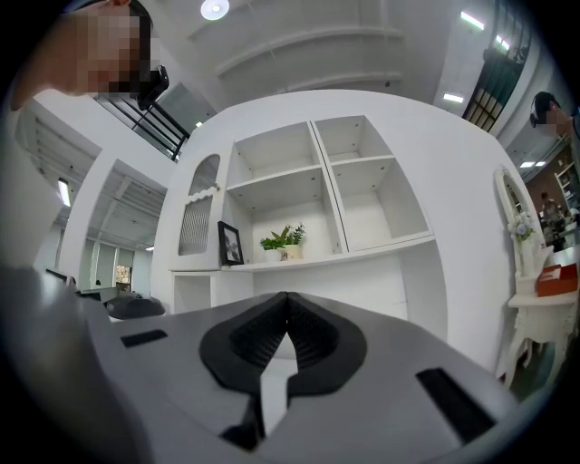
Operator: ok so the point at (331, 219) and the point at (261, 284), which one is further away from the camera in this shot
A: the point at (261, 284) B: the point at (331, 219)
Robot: A: the point at (261, 284)
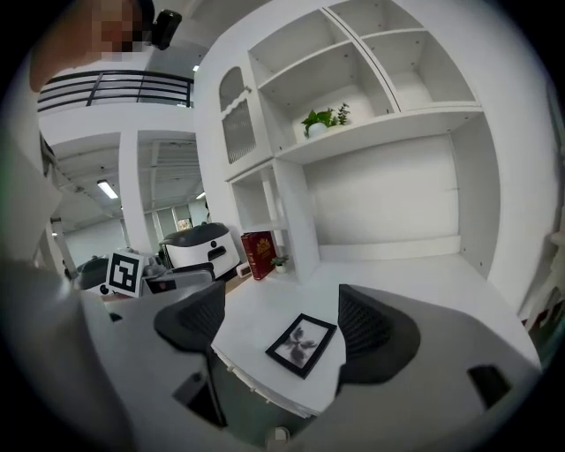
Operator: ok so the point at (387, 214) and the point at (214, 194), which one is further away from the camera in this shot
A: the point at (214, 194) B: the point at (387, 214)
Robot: A: the point at (214, 194)
